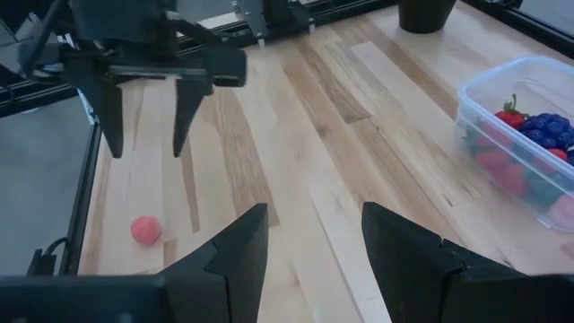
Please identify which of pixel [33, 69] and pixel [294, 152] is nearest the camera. pixel [33, 69]
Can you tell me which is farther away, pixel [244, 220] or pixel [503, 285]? pixel [244, 220]
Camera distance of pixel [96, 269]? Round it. 13 inches
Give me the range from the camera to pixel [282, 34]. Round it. 23 inches
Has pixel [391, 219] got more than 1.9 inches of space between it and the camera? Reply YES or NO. YES
